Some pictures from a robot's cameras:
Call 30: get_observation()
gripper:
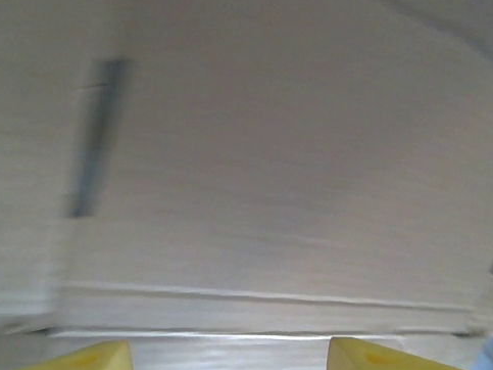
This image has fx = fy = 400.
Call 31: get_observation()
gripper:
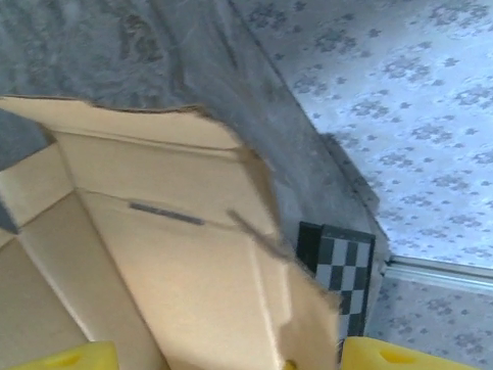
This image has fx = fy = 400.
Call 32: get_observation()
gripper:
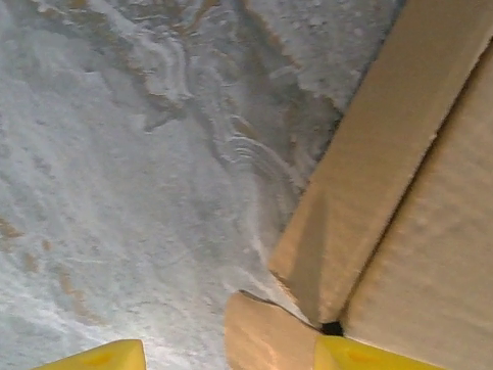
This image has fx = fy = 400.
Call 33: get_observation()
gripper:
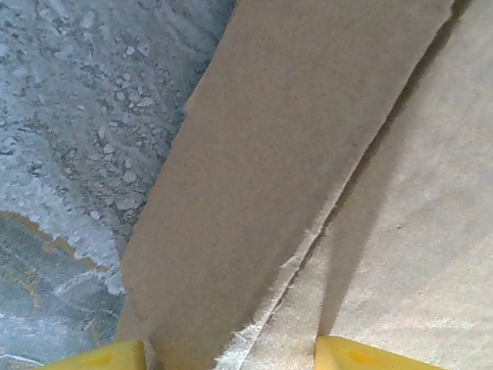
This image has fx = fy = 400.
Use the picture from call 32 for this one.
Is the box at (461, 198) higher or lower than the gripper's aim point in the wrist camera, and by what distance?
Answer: 1.0 cm up
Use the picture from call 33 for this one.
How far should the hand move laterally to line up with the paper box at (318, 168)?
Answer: 1.6 cm to the right
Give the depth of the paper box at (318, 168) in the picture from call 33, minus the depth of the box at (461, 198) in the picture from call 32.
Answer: -8.0 cm
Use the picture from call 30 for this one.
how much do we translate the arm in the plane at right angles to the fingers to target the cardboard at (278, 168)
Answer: 2.3 cm to the right, then 1.0 cm up
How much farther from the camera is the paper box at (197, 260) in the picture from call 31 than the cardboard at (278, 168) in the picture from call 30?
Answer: 9.6 cm
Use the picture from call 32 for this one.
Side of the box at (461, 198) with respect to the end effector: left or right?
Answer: right
